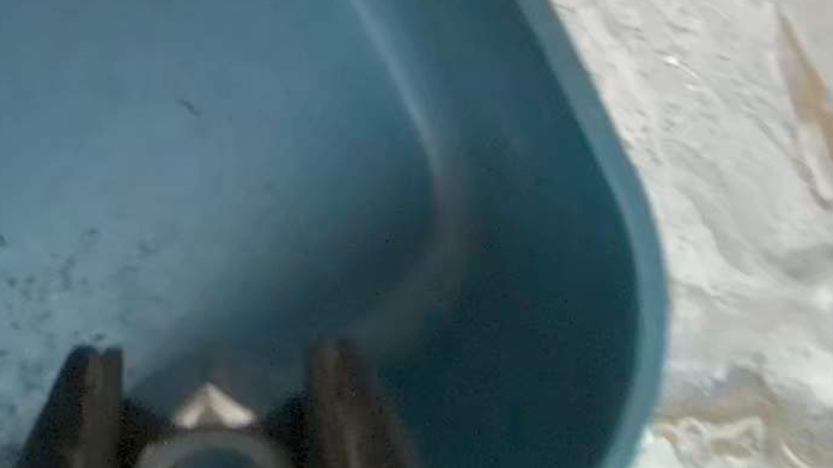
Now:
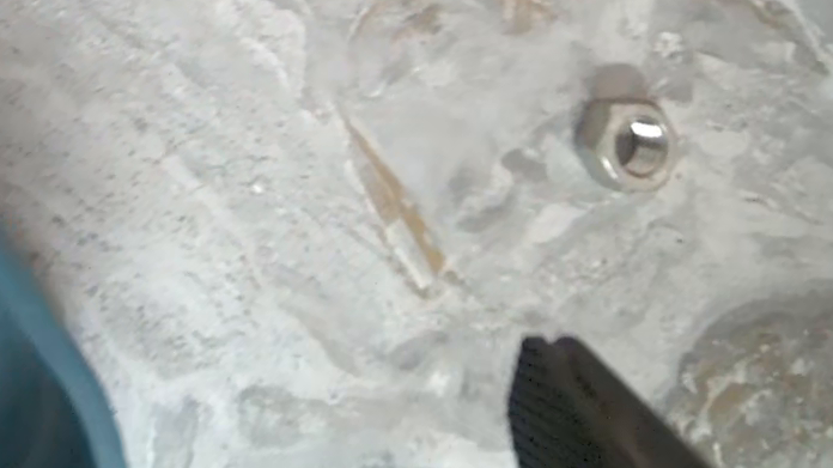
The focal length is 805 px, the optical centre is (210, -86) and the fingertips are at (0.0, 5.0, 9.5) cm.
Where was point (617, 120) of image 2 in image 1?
out of view
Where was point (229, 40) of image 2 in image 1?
out of view
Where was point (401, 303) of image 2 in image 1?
[801, 209]
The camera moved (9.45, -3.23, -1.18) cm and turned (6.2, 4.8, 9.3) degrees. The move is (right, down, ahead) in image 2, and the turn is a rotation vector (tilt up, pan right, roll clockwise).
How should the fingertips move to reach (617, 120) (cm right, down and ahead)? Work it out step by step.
Same point in image 1: out of view, so can't triangulate
Estimated depth ~ 23.2 cm
Right of the camera ~ 11.8 cm
Down from the camera ~ 5.6 cm
From the fingertips = (right, down, depth) - fingertips = (11.8, 5.6, 23.2) - (0.0, 5.0, 9.5) = (11.8, 0.6, 13.7) cm
Between the fingers? no
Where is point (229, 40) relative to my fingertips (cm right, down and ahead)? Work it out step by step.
Same point in image 1: out of view, so can't triangulate
Estimated depth ~ 22.8 cm
Right of the camera ~ 0.5 cm
Down from the camera ~ 3.3 cm
From the fingertips = (right, down, depth) - fingertips = (0.5, 3.3, 22.8) - (0.0, 5.0, 9.5) = (0.5, -1.7, 13.3) cm
Between the fingers? no
